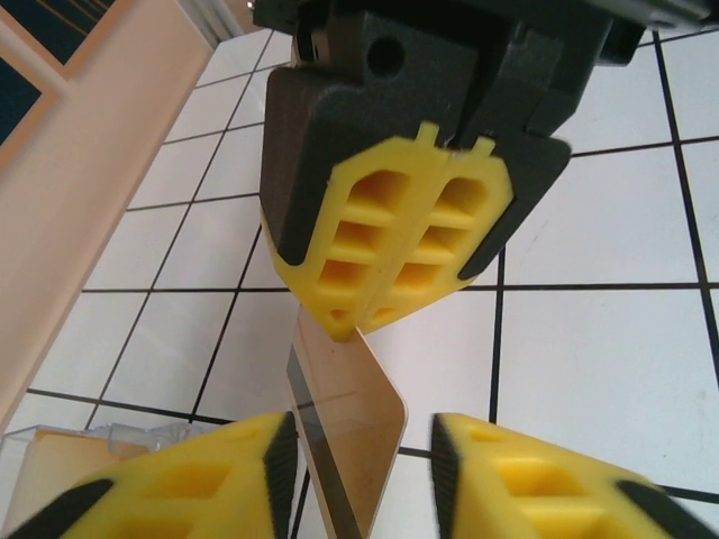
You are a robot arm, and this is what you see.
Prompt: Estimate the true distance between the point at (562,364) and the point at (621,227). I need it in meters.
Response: 0.091 meters

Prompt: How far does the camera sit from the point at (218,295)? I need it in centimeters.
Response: 35.7 centimeters

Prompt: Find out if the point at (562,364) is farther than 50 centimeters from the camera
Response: No

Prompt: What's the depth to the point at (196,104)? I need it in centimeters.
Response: 54.9 centimeters

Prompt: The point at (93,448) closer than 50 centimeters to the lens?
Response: Yes

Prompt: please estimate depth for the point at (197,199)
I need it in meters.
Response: 0.441 meters

